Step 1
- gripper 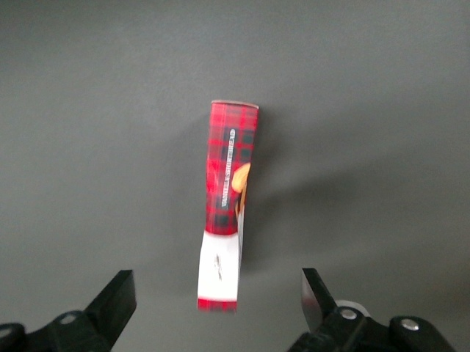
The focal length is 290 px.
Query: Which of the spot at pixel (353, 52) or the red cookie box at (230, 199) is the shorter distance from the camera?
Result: The red cookie box at (230, 199)
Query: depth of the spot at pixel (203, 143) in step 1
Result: Approx. 0.349 metres
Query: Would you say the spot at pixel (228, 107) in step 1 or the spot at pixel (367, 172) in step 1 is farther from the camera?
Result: The spot at pixel (367, 172) in step 1
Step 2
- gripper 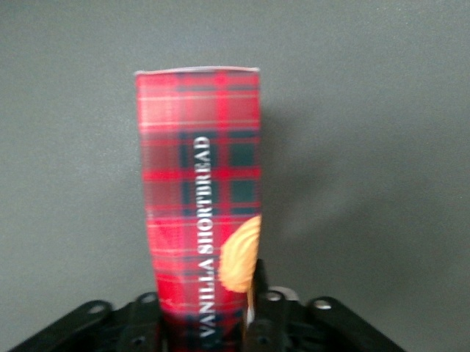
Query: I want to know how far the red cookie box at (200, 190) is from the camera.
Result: Approx. 0.093 metres
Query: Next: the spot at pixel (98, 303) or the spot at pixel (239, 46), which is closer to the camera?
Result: The spot at pixel (98, 303)
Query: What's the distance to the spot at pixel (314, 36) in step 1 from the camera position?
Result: Approx. 0.316 metres
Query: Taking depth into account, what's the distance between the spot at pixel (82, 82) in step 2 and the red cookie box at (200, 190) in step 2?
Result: Approx. 0.154 metres
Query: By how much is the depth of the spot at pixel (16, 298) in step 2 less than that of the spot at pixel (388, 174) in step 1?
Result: 0.139 metres
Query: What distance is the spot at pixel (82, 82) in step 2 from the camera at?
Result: Approx. 0.193 metres
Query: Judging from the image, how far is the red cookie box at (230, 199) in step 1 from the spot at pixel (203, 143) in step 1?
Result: Approx. 0.117 metres
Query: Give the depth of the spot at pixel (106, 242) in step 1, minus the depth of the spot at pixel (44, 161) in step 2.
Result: 0.185 metres
